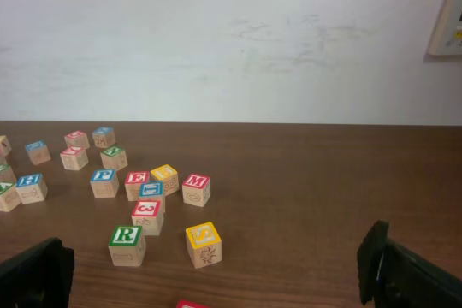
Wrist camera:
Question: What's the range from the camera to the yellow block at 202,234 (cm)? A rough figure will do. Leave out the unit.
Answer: 29

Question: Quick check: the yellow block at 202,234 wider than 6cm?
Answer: No

